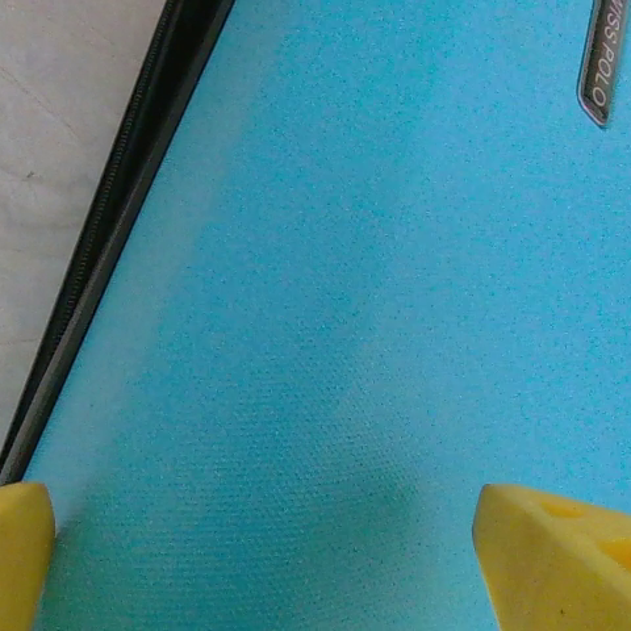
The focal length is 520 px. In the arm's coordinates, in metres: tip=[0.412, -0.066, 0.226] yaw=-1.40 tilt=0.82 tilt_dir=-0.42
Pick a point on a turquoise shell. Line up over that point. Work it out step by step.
Turquoise shell: pixel (373, 330)
Spot straight below the gripper: (256, 510)
Offset right in the image ≈ 0.027 m
Offset up in the image ≈ 0.036 m
Image right, in the arm's axes = (cos(yaw), sin(yaw)) = (cos(-1.40), sin(-1.40)) = (0.170, -0.985)
Image up, in the arm's axes = (-sin(yaw), cos(yaw)) = (0.985, 0.170)
Move = offset right * image right + offset up * image up = 0.027 * (0.170, -0.985) + 0.036 * (0.985, 0.170) = (0.040, -0.020) m
Goal = tip + move = (0.412, -0.066) + (0.040, -0.020) = (0.452, -0.086) m
Length of the move = sqrt(0.040^2 + (-0.020)^2) = 0.045 m
Lined up already (within 0.02 m)? 0.045 >= 0.02, so no
